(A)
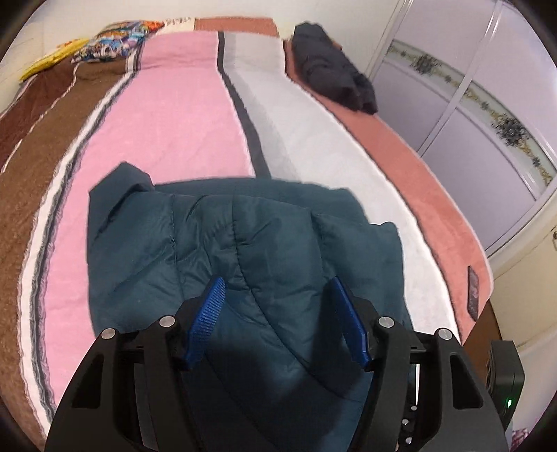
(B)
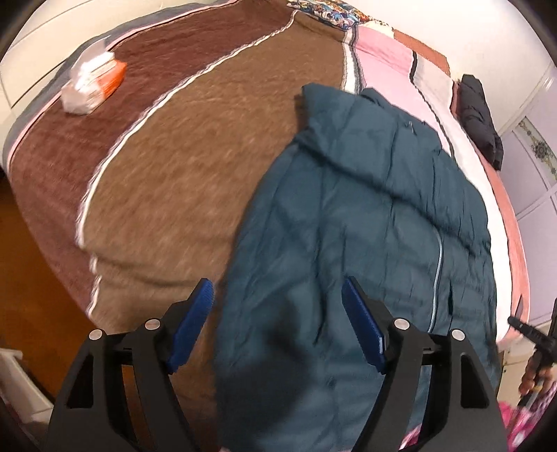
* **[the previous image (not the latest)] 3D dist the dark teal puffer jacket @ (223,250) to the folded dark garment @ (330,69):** 863 millimetres
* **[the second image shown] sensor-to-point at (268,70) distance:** 343 millimetres
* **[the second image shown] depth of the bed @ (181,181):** 212 millimetres
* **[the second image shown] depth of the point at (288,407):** 98 millimetres
